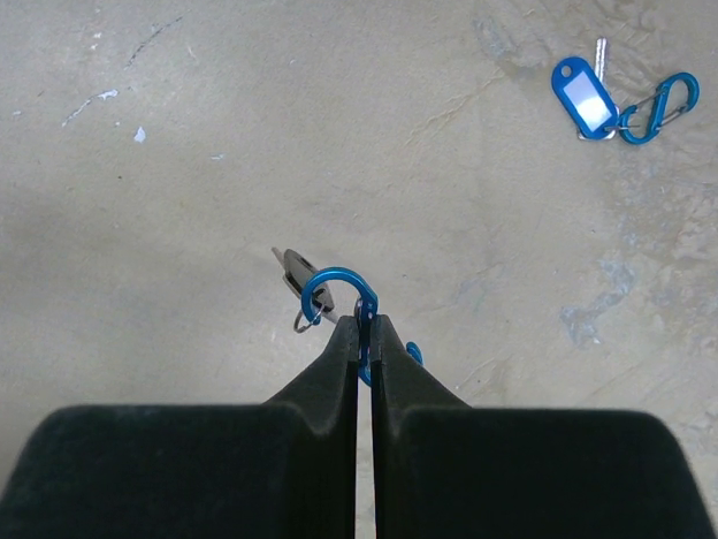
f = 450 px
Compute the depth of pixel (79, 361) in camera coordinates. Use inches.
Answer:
Estimated at 9.6 in.
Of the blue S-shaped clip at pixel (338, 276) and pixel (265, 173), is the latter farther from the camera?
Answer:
yes
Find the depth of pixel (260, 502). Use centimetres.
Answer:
Around 3.1 cm.
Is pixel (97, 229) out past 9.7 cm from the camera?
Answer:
yes
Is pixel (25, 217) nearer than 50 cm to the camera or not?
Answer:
yes
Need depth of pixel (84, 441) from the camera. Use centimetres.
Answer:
Approximately 3.3 cm.
